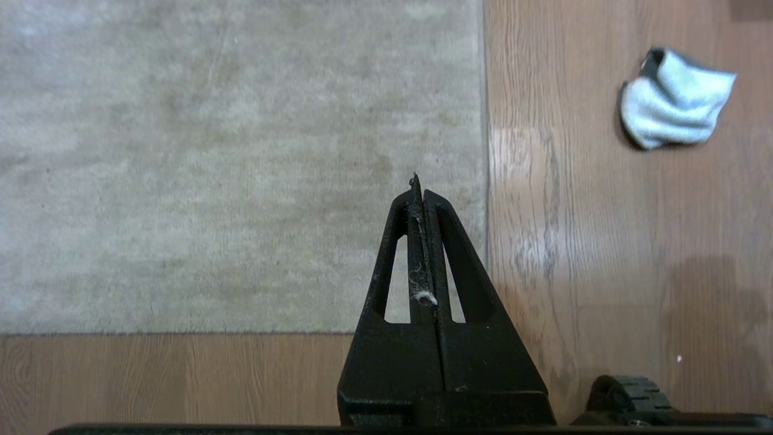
The cloth has a width of 15 centimetres.
The distance from the camera to the cloth is 61 centimetres.
